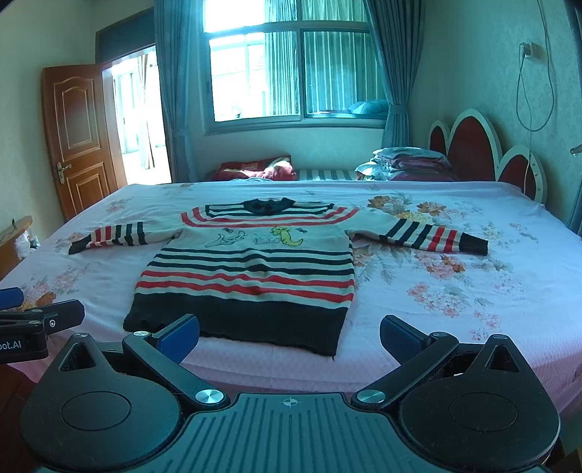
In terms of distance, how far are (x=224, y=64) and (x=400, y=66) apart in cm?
155.8

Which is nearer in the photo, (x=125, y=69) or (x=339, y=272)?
(x=339, y=272)

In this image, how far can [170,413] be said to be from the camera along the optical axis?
46 mm

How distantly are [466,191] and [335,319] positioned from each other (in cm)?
83.5

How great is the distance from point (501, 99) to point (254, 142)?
2.00 m

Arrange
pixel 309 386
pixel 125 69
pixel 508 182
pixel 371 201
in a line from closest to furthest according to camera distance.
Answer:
pixel 309 386 < pixel 371 201 < pixel 508 182 < pixel 125 69

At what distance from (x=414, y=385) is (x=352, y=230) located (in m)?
0.60

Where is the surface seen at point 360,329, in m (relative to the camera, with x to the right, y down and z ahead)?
(0.105, 0.138, 0.389)

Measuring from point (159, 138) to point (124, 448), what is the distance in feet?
14.60

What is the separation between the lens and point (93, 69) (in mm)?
1865

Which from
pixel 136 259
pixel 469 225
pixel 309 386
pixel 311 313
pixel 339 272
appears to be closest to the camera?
pixel 309 386

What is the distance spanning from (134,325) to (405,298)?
1.527 feet

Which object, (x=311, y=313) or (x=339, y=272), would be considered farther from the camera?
(x=339, y=272)

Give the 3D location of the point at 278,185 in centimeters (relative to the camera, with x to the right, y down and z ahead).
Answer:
(-4.9, -19.2, 102.8)

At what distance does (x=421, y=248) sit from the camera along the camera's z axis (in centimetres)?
58.8

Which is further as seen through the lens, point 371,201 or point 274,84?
point 274,84

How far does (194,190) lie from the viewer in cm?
103.5

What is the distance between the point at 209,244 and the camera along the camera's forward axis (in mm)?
642

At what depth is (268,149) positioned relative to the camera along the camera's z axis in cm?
236.7

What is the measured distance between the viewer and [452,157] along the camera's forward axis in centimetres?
174.3

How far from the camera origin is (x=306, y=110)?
228.9 cm

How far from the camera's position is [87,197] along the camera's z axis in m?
2.15

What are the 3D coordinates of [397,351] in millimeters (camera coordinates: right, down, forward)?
(47, 50, 108)
